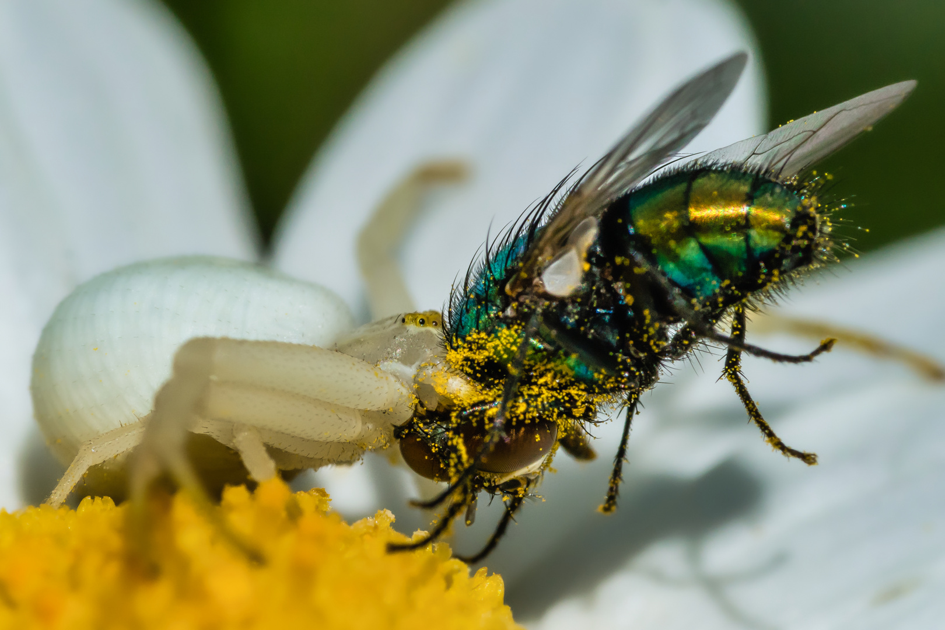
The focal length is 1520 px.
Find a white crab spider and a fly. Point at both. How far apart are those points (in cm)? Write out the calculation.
White crab spider: at (235, 361), depth ≈ 2.7 cm
Fly: at (625, 291), depth ≈ 2.6 cm
Offset in the image plane ≈ 0.7 cm
Depth offset = 2.7 - 2.6 = 0.1 cm
Distance = √(offset in the image plane² + depth offset²) = √(0.7² + 0.1²) = 0.7 cm
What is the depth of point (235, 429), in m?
0.028
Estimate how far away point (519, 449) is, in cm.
2.7
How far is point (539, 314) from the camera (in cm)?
2.6
